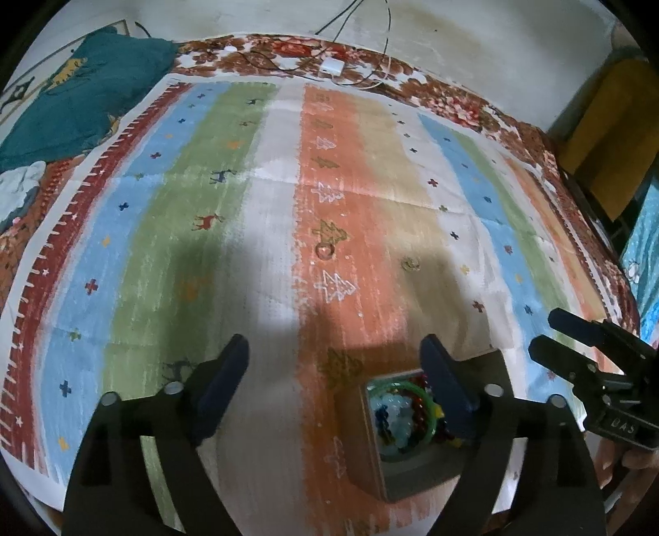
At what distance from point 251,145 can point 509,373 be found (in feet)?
1.59

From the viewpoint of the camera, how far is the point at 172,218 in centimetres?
24.5

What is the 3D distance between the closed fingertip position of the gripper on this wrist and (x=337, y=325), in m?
0.10

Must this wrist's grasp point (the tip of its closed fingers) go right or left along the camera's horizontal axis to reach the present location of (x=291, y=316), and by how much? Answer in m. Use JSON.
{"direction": "left", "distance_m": 0.039}

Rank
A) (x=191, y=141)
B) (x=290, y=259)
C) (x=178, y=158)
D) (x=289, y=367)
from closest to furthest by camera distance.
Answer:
(x=289, y=367) < (x=290, y=259) < (x=178, y=158) < (x=191, y=141)

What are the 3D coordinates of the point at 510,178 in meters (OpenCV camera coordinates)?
(0.521, -0.278, 0.575)

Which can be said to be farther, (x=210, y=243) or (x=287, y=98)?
(x=287, y=98)

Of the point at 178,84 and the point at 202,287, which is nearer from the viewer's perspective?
the point at 202,287

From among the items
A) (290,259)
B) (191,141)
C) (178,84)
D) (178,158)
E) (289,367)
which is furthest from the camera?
(178,84)

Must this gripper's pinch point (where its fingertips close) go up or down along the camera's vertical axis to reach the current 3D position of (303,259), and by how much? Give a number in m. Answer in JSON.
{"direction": "up", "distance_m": 0.049}

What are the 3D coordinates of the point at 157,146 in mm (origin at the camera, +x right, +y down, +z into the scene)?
(-288, -205, 300)

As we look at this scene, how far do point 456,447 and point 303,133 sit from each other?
0.49 m

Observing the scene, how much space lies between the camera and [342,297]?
0.25 metres

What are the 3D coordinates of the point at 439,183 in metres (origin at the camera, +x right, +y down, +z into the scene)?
(0.192, -0.163, 0.415)

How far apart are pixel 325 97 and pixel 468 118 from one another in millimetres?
565

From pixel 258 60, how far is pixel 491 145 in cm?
81.6

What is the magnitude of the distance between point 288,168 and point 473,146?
1.927 feet

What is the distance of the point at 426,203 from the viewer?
370 millimetres

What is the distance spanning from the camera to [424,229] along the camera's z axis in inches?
13.31

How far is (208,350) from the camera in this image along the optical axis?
0.615ft

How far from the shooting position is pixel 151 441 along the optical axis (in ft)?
0.43

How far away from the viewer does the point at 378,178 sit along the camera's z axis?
0.37 m

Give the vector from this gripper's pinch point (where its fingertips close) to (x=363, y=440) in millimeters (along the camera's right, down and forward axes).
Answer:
(20, 76, 11)

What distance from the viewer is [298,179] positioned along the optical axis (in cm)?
32.4

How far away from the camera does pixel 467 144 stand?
58.4 centimetres

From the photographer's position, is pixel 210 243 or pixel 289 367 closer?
pixel 289 367

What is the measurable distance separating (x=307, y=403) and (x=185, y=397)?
0.477ft
